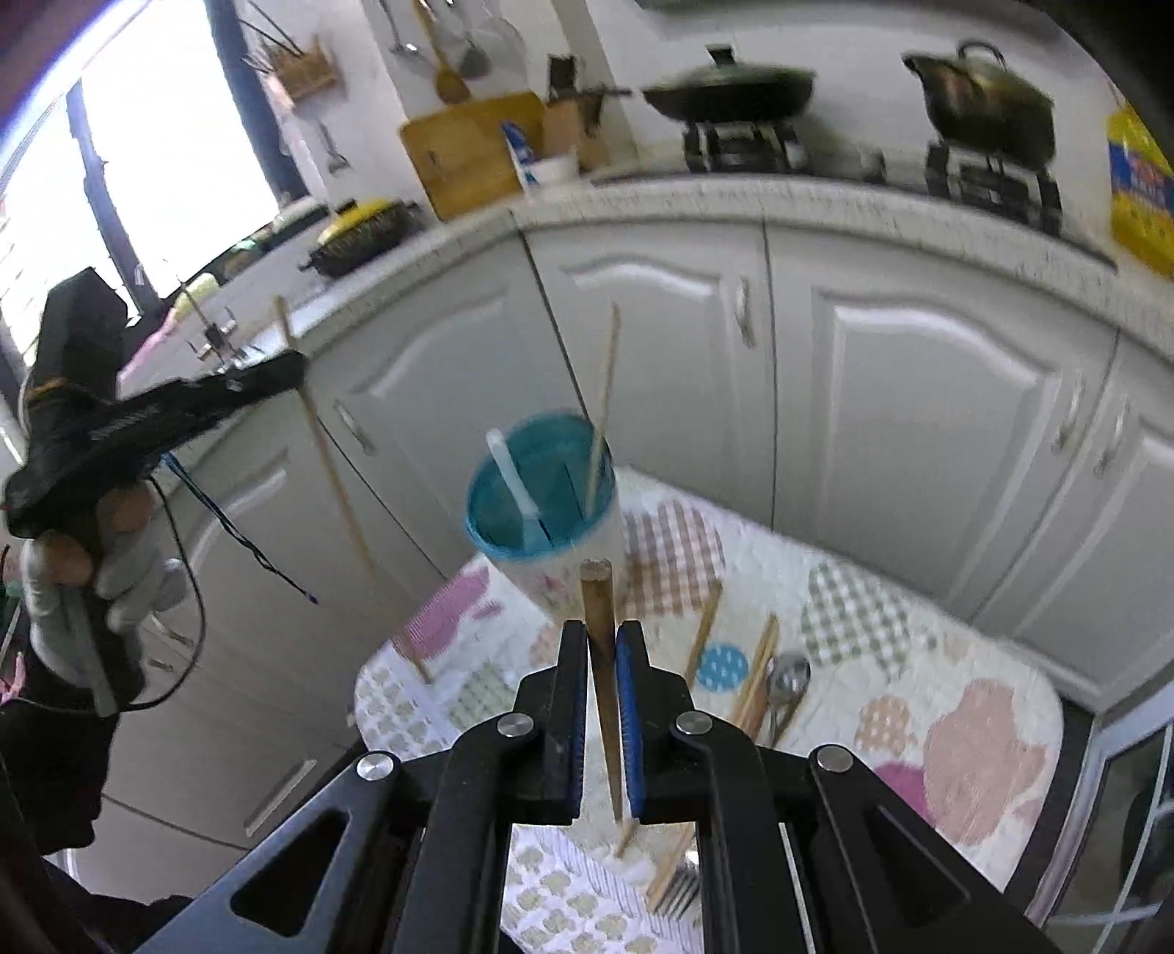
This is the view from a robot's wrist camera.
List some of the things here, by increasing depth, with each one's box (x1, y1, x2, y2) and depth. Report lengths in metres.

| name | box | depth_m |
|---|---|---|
| metal fork | [654, 843, 701, 919] | 0.222 |
| metal spoon | [766, 652, 811, 749] | 0.302 |
| white plastic utensil | [486, 429, 550, 553] | 0.355 |
| teal and white container | [465, 413, 627, 619] | 0.378 |
| black basket | [301, 203, 420, 278] | 0.744 |

